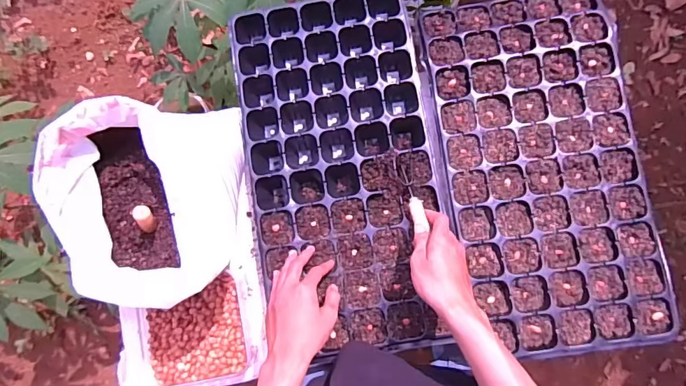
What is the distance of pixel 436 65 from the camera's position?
67.5cm

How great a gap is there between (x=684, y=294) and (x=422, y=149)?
136.0cm

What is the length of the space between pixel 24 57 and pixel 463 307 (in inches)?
61.67

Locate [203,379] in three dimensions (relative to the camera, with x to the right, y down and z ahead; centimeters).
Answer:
(-19.5, 26.2, 65.0)

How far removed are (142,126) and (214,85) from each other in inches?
22.83

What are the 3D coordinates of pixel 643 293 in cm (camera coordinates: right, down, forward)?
(40.8, 13.7, 62.0)

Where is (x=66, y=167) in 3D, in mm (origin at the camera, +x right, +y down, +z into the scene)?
(-328, -30, 549)

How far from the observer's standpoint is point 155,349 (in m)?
0.659

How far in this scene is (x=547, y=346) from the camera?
24.62 inches

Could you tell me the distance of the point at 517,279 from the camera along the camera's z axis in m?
0.635

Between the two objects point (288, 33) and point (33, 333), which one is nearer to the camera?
point (288, 33)

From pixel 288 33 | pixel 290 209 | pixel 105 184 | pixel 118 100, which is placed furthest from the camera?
pixel 288 33

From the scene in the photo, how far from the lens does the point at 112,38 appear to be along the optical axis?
146.1cm

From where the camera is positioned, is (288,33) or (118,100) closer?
(118,100)

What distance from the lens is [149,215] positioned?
526 mm

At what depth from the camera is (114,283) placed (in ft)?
1.742

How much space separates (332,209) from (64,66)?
1.259 m

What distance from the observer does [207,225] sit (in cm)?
54.9

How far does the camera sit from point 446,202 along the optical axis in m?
0.652

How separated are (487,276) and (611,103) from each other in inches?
11.98

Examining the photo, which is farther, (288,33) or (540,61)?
(288,33)

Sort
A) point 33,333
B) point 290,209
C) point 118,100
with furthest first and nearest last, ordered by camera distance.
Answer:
1. point 33,333
2. point 290,209
3. point 118,100

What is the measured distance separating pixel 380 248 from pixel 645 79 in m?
1.273
